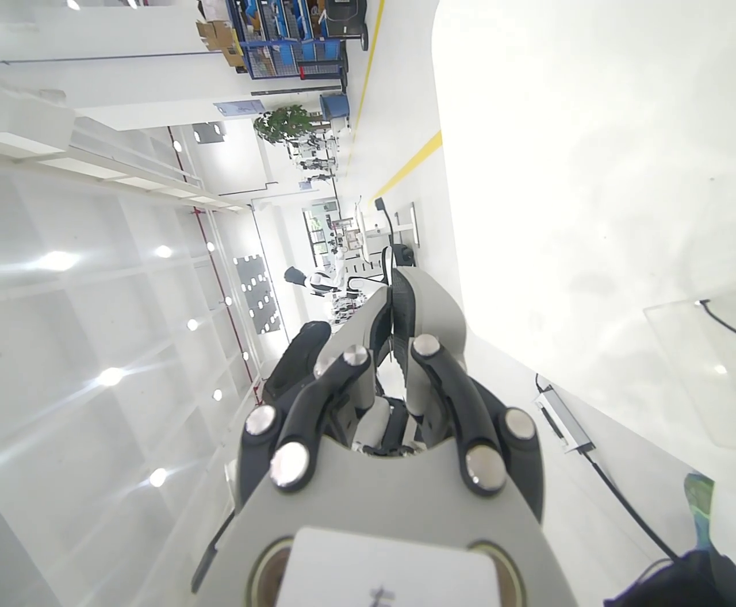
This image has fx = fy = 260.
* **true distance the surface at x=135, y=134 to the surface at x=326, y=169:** 349.5cm.
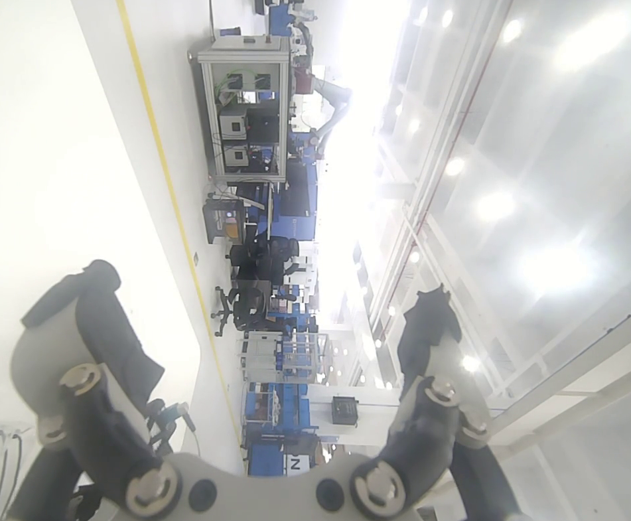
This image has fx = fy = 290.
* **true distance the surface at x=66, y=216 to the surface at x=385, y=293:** 712.6cm.
